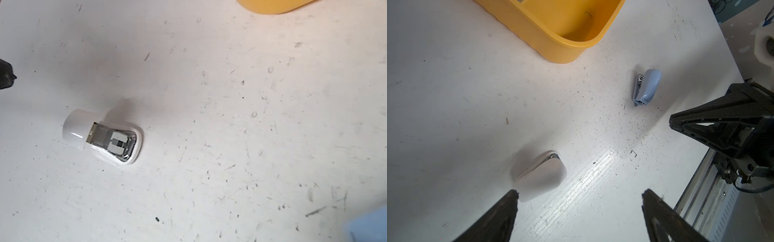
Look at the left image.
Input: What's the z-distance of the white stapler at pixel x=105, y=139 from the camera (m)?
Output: 0.257 meters
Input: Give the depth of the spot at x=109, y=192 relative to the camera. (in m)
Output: 0.245 meters
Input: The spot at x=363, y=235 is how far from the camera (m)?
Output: 0.105 meters
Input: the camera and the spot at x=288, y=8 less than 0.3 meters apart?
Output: yep
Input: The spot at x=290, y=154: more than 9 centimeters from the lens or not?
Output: yep
